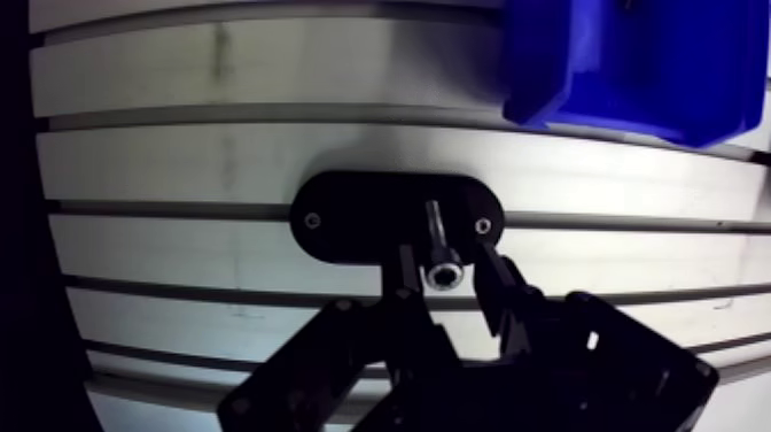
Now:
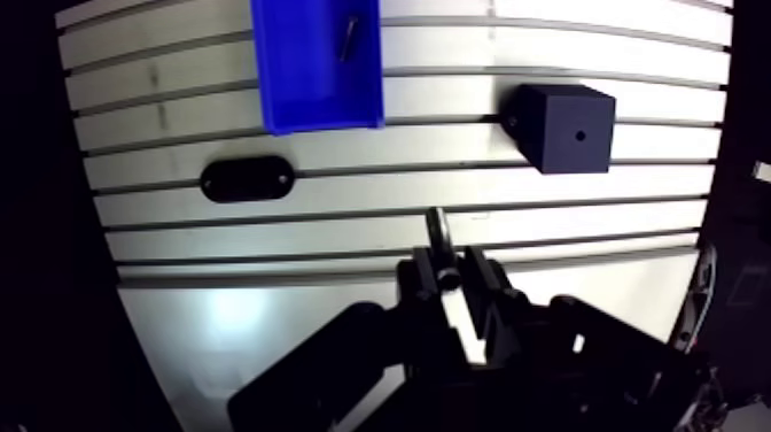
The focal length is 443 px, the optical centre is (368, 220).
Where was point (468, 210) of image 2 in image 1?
[711, 296]
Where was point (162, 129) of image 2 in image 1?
[216, 84]
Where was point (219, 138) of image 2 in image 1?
[346, 121]
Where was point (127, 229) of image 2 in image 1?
[112, 287]
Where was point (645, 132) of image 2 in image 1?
out of view
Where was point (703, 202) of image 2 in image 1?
out of view
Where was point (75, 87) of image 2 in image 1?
out of view
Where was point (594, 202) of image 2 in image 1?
out of view
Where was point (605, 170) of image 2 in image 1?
out of view
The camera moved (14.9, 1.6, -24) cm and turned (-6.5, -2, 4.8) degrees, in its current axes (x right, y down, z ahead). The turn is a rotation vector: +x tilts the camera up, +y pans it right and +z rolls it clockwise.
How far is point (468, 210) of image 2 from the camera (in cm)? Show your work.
Match in image 1: (711, 296)
Lens distortion: too large to triangulate
Depth ≈ 47.8 cm
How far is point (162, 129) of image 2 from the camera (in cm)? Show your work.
Match in image 1: (216, 84)
Lens distortion: too large to triangulate
Depth ≈ 43.0 cm
